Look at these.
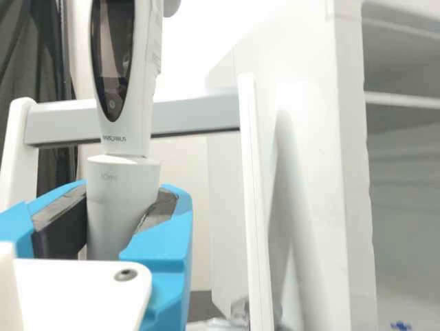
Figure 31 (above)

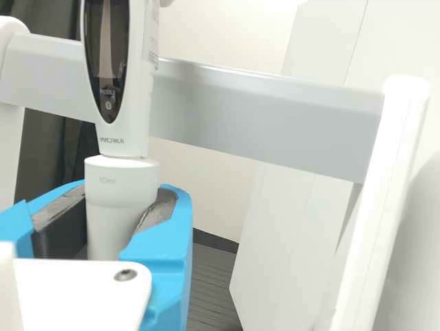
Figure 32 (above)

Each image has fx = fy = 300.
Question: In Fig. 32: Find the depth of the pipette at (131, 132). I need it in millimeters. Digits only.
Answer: 106

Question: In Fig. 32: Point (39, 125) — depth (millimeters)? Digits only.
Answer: 1081

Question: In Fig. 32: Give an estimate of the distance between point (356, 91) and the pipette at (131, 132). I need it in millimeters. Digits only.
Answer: 125

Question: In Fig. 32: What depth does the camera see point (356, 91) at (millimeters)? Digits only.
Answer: 166

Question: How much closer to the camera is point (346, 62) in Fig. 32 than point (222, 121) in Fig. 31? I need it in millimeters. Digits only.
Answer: 50

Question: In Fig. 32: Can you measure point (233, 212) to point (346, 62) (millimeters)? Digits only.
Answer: 851

